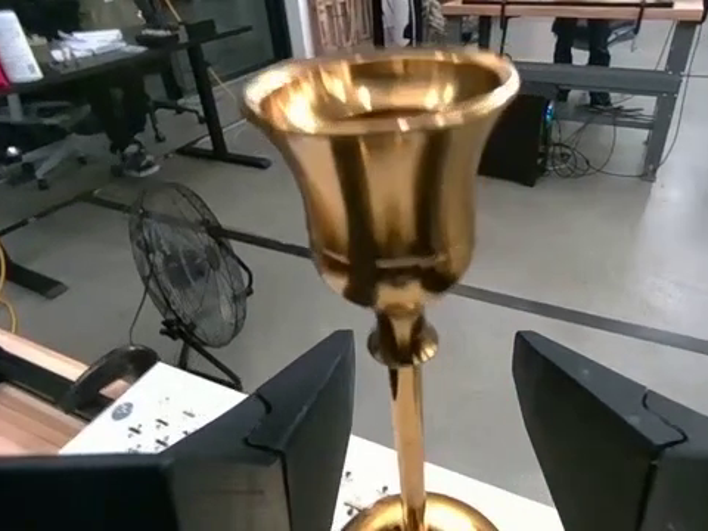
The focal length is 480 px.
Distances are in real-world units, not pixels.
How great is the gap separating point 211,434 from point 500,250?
2167 millimetres

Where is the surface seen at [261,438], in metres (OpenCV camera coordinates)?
(-0.011, 0.022, 0.061)

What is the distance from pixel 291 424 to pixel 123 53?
8.409 ft

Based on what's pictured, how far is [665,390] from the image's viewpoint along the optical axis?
1391mm

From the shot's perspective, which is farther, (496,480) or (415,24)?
(415,24)

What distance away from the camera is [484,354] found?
1609 mm

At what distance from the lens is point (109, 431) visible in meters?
0.212

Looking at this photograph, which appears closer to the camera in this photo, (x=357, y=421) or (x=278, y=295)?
(x=357, y=421)

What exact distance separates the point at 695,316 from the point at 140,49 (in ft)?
8.538

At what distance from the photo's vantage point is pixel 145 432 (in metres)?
0.210

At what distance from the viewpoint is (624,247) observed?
2045mm

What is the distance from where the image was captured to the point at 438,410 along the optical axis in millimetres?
1440

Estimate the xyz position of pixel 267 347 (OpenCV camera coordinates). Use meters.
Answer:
(-0.305, 0.294, 1.754)

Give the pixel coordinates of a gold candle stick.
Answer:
(388, 192)

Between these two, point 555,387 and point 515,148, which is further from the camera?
point 515,148

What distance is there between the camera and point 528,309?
1.778 metres

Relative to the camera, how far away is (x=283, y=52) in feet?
17.354

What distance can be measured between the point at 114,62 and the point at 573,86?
2.178 metres
